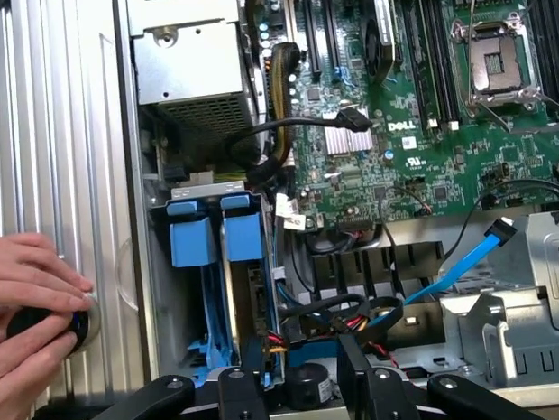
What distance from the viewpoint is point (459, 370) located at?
23.9cm

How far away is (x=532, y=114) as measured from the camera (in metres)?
0.353

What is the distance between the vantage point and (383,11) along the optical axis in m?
0.291

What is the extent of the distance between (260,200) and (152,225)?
6.7 centimetres

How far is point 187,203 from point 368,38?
0.237 meters

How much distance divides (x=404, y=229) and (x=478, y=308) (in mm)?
138

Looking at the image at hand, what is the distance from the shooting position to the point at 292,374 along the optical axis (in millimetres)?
216

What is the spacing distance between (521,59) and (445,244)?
20.1cm

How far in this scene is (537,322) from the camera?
0.257 metres

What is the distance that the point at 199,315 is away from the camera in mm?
292

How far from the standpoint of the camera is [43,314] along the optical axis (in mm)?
320

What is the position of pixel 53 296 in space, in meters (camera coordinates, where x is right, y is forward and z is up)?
(-0.198, 0.306, -0.076)

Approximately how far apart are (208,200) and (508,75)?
33.0 cm

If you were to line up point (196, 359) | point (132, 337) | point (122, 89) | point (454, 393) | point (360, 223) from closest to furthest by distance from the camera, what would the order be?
point (454, 393), point (122, 89), point (196, 359), point (360, 223), point (132, 337)

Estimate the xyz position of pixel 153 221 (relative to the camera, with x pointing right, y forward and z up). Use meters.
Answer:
(-0.077, 0.215, -0.007)

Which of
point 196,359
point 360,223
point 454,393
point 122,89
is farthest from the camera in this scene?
point 360,223

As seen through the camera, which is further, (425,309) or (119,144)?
(119,144)

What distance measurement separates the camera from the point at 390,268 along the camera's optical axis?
271 mm

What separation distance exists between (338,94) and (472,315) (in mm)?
234

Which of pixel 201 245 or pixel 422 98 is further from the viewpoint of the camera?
pixel 422 98

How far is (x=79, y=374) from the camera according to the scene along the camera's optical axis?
1.189 feet

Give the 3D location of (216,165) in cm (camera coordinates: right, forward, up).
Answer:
(-6.2, 35.1, 4.4)

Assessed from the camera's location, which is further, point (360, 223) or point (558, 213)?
point (360, 223)
